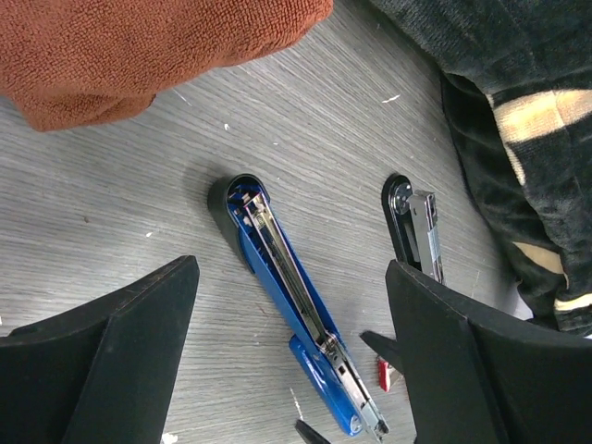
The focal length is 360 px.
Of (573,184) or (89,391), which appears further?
(573,184)

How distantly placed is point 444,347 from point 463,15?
0.633 ft

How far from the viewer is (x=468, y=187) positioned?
426 millimetres

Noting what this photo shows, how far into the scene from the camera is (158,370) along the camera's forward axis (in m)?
0.11

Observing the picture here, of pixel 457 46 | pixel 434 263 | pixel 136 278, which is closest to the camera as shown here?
pixel 136 278

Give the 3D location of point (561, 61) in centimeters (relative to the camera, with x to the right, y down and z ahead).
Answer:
(17.5, -10.7, 23.7)

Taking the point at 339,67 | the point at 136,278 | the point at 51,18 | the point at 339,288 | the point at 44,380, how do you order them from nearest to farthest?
the point at 44,380
the point at 51,18
the point at 136,278
the point at 339,67
the point at 339,288

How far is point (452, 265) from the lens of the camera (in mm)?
434

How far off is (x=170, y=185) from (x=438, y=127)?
277mm

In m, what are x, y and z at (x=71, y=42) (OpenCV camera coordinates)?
(-0.067, -0.054, 0.107)

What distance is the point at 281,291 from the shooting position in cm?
22.2

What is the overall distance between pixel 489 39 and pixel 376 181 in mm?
129

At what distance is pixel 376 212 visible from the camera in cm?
31.3

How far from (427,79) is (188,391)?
1.049 feet

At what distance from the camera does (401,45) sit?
0.975 ft

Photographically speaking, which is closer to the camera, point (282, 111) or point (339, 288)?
point (282, 111)

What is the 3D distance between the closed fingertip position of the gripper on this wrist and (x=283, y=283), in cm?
7.5

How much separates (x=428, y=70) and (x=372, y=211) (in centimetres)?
14.3

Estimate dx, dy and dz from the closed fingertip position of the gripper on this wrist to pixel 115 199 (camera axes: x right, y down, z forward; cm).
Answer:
(-8.4, -2.8, 2.3)

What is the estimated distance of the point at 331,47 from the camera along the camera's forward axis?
0.810 feet

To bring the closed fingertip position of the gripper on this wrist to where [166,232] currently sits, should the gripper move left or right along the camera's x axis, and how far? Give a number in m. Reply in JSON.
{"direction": "left", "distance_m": 0.067}

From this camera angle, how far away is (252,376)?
0.25 m

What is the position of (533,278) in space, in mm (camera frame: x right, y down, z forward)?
(315, 74, 477)

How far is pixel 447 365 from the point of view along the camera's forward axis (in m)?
0.09

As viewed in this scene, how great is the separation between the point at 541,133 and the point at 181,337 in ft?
0.95

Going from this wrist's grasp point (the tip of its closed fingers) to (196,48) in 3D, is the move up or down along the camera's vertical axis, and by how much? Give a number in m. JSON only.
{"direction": "up", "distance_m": 0.071}

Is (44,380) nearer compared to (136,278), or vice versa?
(44,380)
